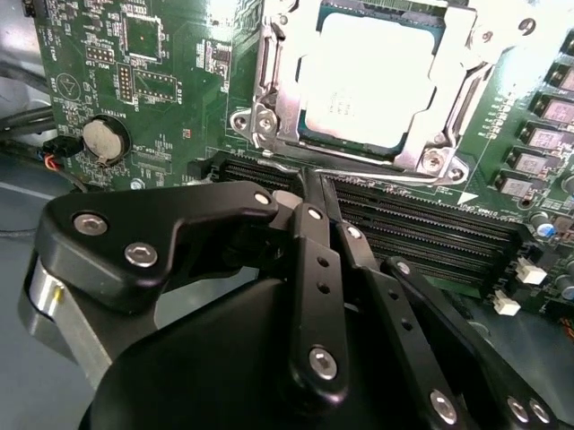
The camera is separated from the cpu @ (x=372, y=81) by 12.9 cm.
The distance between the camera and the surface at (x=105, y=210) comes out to 7.7 cm.
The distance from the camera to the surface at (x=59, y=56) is 15.8 cm.
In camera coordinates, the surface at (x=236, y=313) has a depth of 7.4 cm.
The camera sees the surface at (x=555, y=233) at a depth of 15.2 cm.
